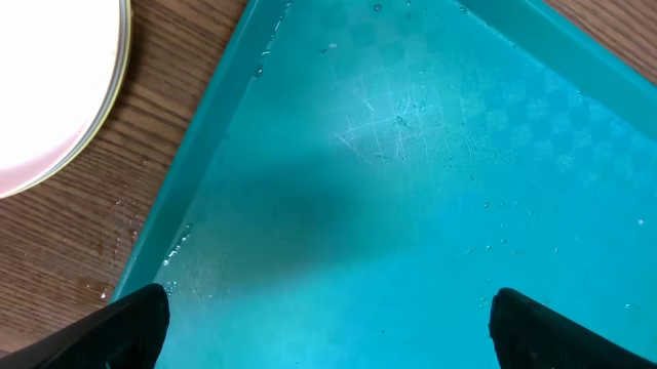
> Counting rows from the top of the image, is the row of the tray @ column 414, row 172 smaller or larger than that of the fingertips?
smaller
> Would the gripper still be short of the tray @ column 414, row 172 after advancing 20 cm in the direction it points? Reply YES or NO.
NO
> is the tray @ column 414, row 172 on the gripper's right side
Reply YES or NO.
YES
